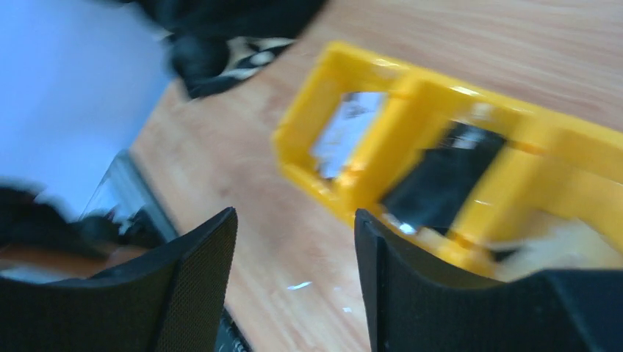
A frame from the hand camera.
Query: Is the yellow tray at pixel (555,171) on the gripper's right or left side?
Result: right
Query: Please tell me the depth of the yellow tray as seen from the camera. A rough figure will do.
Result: about 292 millimetres
